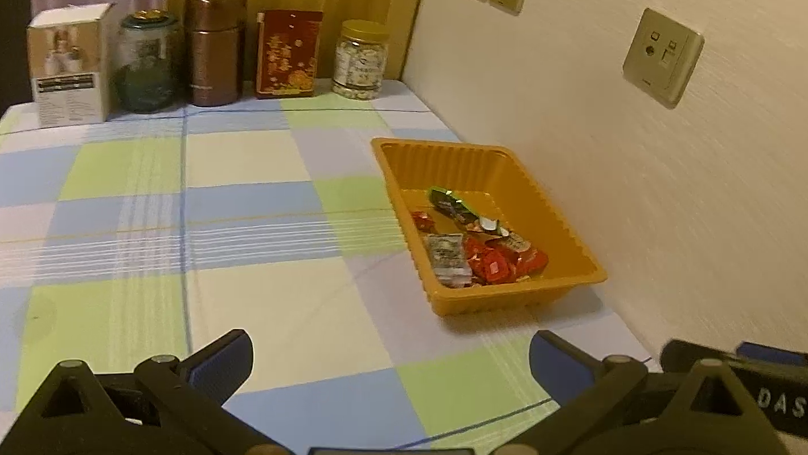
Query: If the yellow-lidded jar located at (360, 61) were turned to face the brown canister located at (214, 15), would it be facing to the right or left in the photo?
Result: left
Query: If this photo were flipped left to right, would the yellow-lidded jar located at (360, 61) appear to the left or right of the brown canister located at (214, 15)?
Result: left
